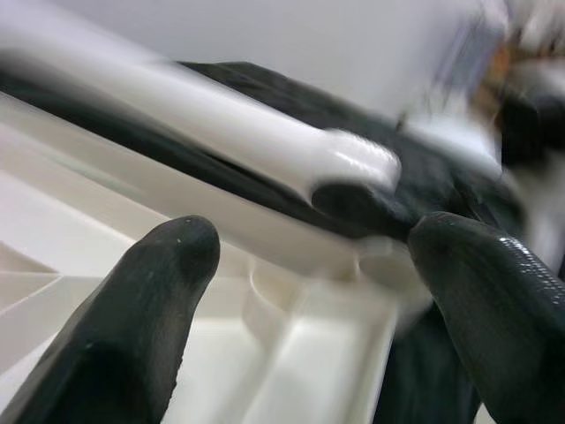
Prompt: What's the range from the camera to pixel (79, 177), in mm? A rough figure will do. Answer in a sentence.
Response: Seen from the camera, pixel (79, 177) lies at a depth of 284 mm.

Prompt: What is the distance between the camera and pixel (413, 243), in mm? A rough figure will do. Answer in a sentence.
Response: The estimated depth of pixel (413, 243) from the camera is 97 mm.

Prompt: camera to pixel (156, 306) distance pls
[mm] A rough figure will do. Answer in a sentence.
Response: From where the picture was taken, pixel (156, 306) is about 62 mm away.

Prompt: Is pixel (345, 334) set back farther from the camera than pixel (367, 12)?
Response: nope

Prompt: If I'm looking through this camera, how far away is pixel (49, 196), in mm? A rough figure will do. Tell me briefly.
Response: The camera sees pixel (49, 196) at a depth of 277 mm.

Prompt: Camera-to-pixel (500, 405) range, in mm? A rough figure will do. Tell me briefly.
Response: Along the camera's viewing axis, pixel (500, 405) is 68 mm out.

Prompt: From pixel (49, 196), how far is pixel (345, 334), in mm? A rough figure will do. Tell me briefly.
Response: The 3D distance between pixel (49, 196) and pixel (345, 334) comes to 242 mm.

